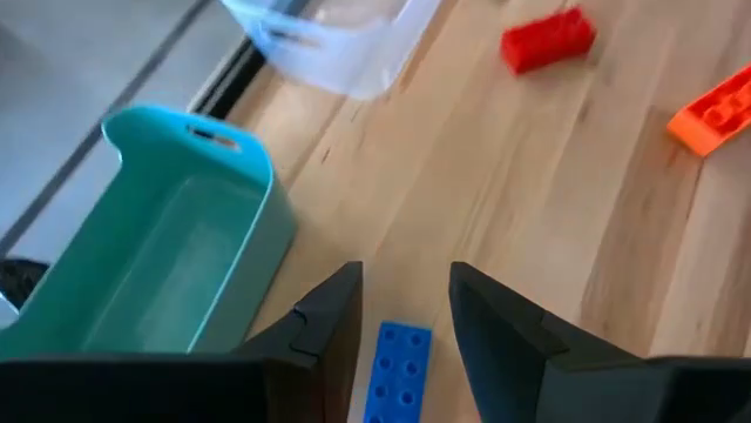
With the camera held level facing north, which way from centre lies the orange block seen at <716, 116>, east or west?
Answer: East
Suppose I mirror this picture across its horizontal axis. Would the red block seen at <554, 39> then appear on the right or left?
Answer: Right
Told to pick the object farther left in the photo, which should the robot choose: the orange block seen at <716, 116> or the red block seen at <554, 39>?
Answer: The red block
